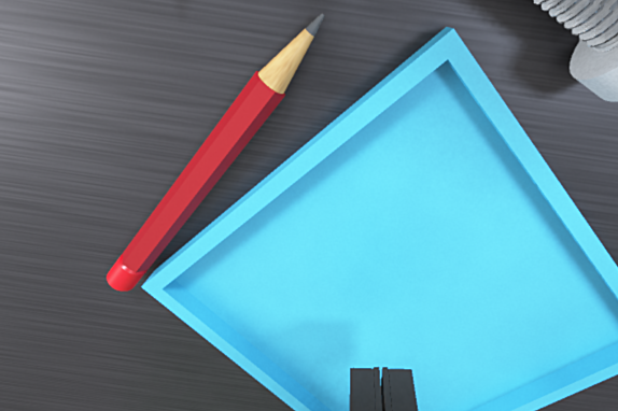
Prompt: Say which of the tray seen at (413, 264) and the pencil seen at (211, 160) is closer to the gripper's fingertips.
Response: tray

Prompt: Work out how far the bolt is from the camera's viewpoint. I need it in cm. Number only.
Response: 9.2

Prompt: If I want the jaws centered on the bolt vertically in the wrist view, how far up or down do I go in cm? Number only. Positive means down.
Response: -11.4

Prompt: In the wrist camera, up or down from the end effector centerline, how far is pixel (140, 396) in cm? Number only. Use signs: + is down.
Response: 5.2

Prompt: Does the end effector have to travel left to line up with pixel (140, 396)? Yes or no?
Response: Yes

